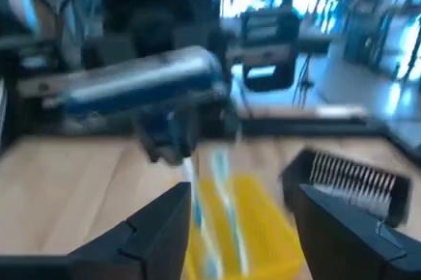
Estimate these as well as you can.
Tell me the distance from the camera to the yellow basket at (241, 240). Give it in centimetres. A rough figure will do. 34 cm.
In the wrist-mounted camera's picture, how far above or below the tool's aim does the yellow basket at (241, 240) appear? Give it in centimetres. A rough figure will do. 17 cm down.
